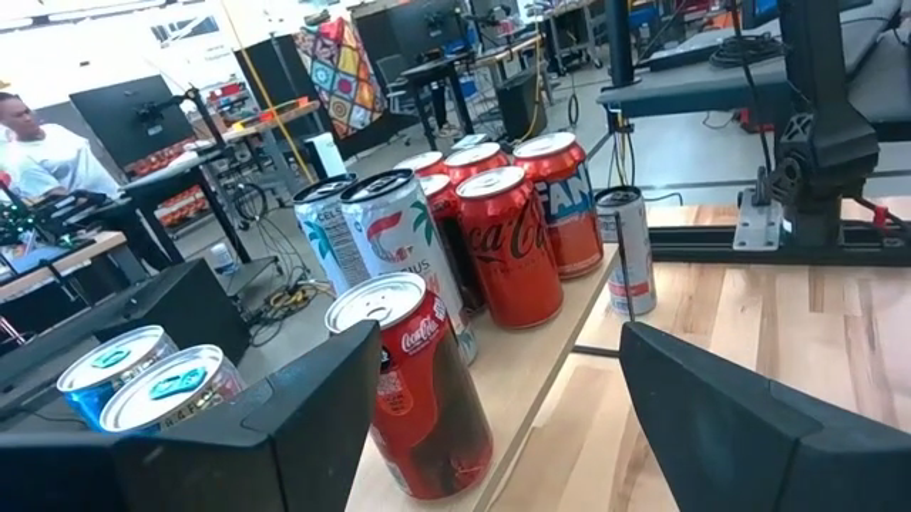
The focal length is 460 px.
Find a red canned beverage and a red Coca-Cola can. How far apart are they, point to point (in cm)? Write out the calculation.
Red canned beverage: pixel (548, 155), depth ≈ 38.1 cm
Red Coca-Cola can: pixel (504, 229), depth ≈ 33.8 cm
Gap in the image plane ≈ 7.6 cm
Depth gap = 38.1 - 33.8 = 4.3 cm
Straight-line distance = sqrt(gap in the image plane^2 + depth gap^2) = sqrt(7.6^2 + 4.3^2) = 8.7 cm
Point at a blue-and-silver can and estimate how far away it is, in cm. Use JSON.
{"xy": [194, 381], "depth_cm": 19.8}
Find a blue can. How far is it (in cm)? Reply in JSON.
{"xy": [108, 367], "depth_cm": 23.6}
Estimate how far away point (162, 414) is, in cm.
18.4
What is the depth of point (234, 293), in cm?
296.1
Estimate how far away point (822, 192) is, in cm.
52.0
